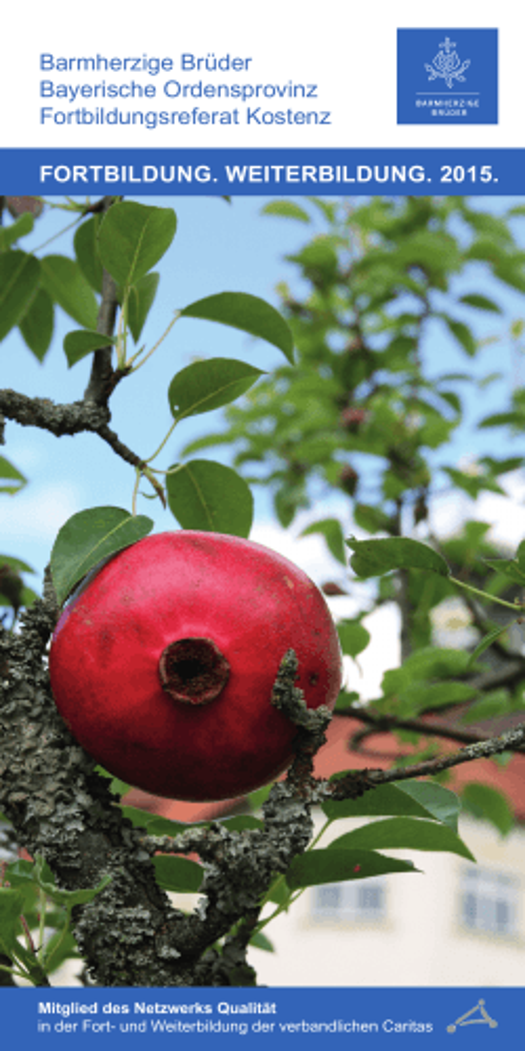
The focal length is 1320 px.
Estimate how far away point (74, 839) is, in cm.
36.0
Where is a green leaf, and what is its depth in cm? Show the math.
Location: (404, 837)
Edges: (334, 839), (465, 843)
Size in the image = √((465 − 334)² + (843 − 839)²) = 131 px
True size ≈ 3.8 cm
Distance from the camera = focal length × true size ÷ size in the image = 1320 × 3.8 ÷ 131 = 38.3 cm
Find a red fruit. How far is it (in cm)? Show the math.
Location: (192, 663)
Edges: (68, 722), (322, 600)
Size in the image = √((322 − 68)² + (722 − 600)²) = 282 px
True size ≈ 7.6 cm
Distance from the camera = focal length × true size ÷ size in the image = 1320 × 7.6 ÷ 282 = 35.6 cm
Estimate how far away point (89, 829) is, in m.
0.36
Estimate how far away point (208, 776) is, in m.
0.37
